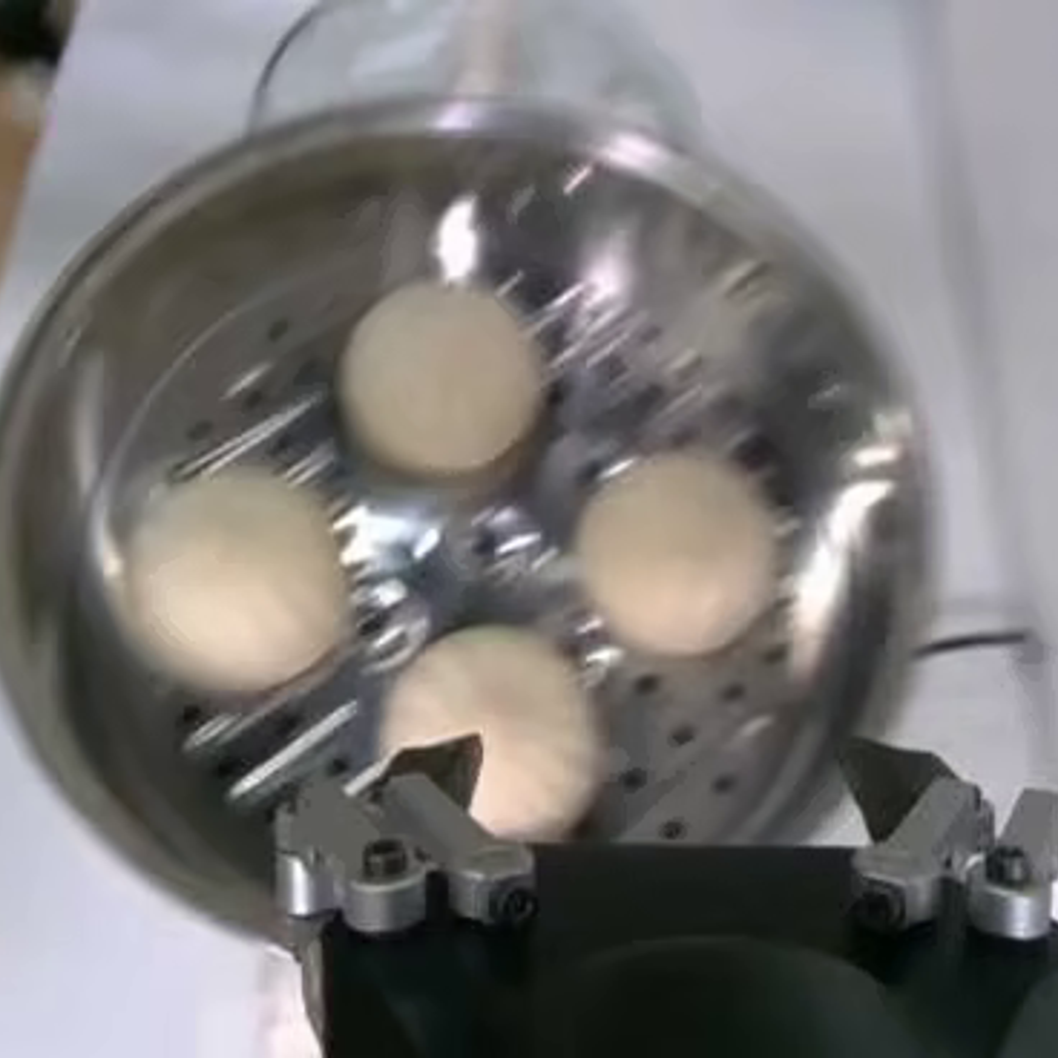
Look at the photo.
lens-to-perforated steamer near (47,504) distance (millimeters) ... 308
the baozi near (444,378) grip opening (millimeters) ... 78
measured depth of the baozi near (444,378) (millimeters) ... 355
